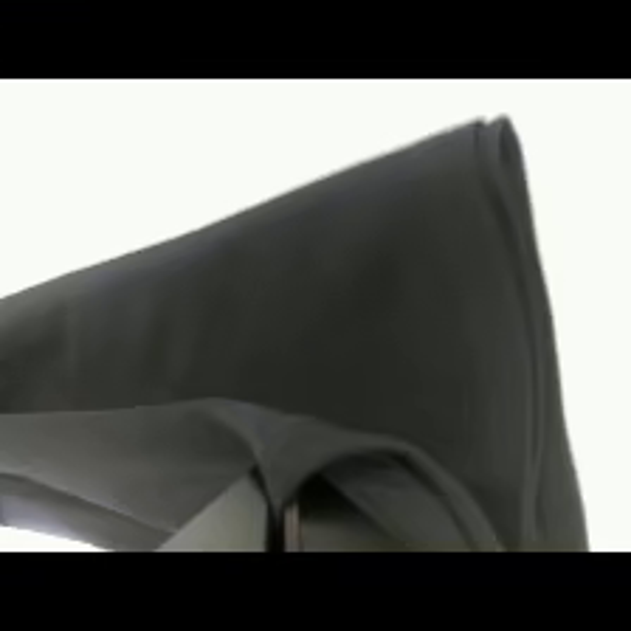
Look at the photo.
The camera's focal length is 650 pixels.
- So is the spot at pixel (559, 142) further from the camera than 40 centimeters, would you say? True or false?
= false
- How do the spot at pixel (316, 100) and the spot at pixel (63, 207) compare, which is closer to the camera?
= spot at pixel (316, 100)
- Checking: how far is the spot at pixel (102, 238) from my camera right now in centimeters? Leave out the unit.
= 35.9
